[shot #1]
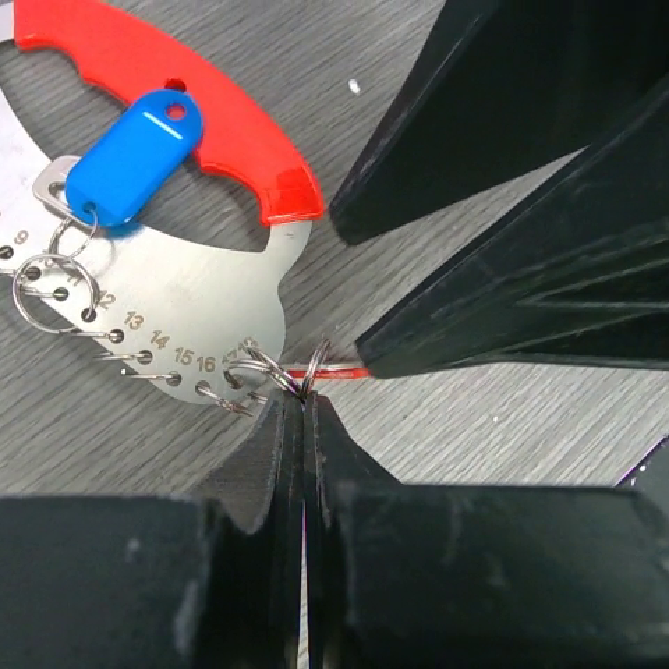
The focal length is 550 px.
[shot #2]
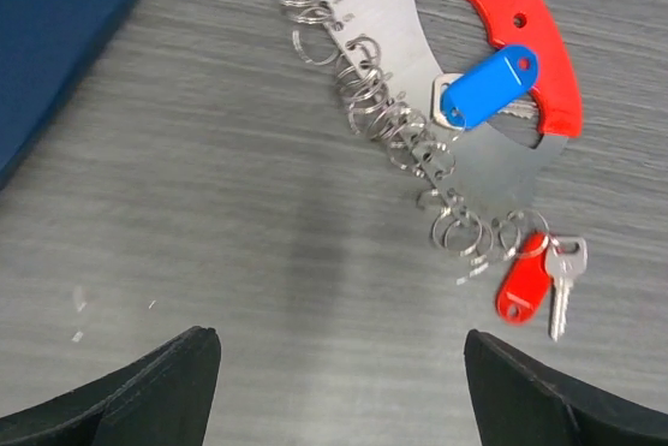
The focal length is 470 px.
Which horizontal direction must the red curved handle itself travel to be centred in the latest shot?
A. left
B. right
A. left
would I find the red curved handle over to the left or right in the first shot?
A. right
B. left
B. left
